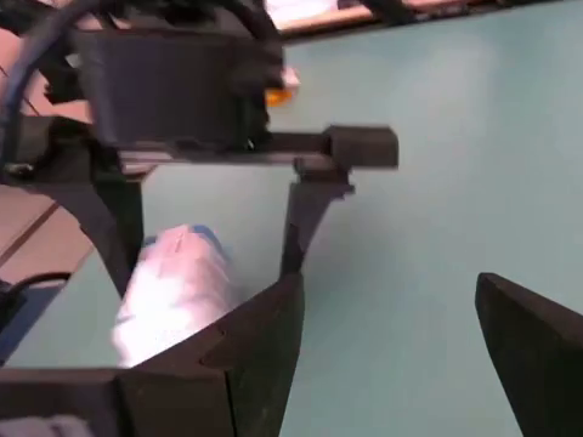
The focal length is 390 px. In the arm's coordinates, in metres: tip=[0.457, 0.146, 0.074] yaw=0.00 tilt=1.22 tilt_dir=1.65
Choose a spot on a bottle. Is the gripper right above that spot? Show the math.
Bottle: pixel (180, 291)
Spot straight below the gripper: (419, 407)
Error right in the image ~ -0.092 m
Error up in the image ~ 0.036 m
Image right, in the arm's axes = (cos(yaw), sin(yaw)) = (cos(0.00), sin(0.00)) = (1.000, 0.000)
Image up, in the arm's axes = (-sin(yaw), cos(yaw)) = (0.000, 1.000)
Move = error right * image right + error up * image up = -0.092 * (1.000, 0.000) + 0.036 * (0.000, 1.000) = (-0.092, 0.036) m
Target = tip + move = (0.457, 0.146) + (-0.092, 0.036) = (0.365, 0.182) m
Distance to move = sqrt((-0.092)**2 + 0.036**2) = 0.099 m
Lined up (within 0.02 m)? 0.099 >= 0.02, so no
